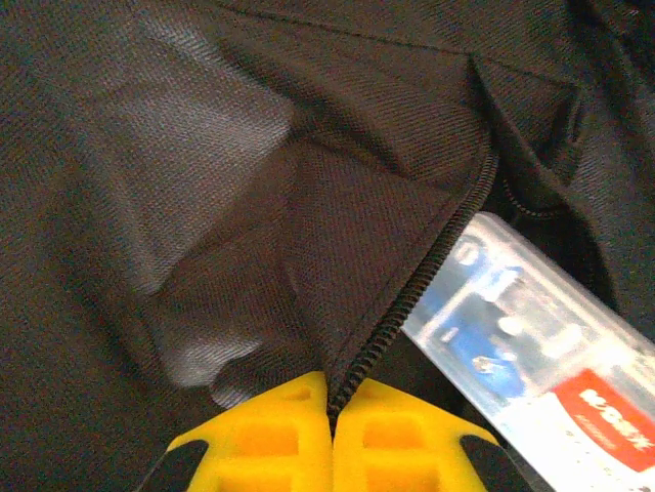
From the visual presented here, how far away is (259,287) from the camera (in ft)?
0.388

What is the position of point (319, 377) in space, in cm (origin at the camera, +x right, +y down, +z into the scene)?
(-0.2, 2.9, 8.7)

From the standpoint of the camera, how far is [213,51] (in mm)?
106

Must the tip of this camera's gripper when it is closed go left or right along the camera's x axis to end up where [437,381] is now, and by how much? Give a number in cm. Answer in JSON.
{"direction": "right", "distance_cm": 3.7}

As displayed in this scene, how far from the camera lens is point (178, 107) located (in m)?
0.108

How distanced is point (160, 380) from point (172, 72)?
0.295ft

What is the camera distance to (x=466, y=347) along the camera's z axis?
115 mm

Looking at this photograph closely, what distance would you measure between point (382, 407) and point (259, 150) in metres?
0.075

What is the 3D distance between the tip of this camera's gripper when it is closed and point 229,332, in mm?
40

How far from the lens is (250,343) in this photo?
0.118 m

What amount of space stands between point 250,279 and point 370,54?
7.6 cm

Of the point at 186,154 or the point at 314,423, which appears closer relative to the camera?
the point at 314,423

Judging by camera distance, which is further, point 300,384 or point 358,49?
point 358,49

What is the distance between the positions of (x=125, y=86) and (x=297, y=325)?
8.0 cm

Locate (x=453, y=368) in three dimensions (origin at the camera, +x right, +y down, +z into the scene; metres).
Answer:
(0.036, 0.036, 0.116)

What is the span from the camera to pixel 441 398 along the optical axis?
14.3 cm

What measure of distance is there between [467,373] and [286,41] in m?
0.106

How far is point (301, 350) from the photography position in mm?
116

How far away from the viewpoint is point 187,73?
0.350 feet

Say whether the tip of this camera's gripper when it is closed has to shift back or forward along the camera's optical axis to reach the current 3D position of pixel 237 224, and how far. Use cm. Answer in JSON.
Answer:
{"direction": "forward", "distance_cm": 2.5}

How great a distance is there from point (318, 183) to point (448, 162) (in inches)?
1.51

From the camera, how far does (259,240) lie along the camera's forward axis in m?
0.120

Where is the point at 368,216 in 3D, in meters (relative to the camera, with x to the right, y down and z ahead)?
(0.010, -0.007, 0.099)

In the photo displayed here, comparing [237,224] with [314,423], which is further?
[237,224]

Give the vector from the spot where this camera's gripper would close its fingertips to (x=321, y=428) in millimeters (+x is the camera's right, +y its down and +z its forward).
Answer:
(-3, -4, -26)
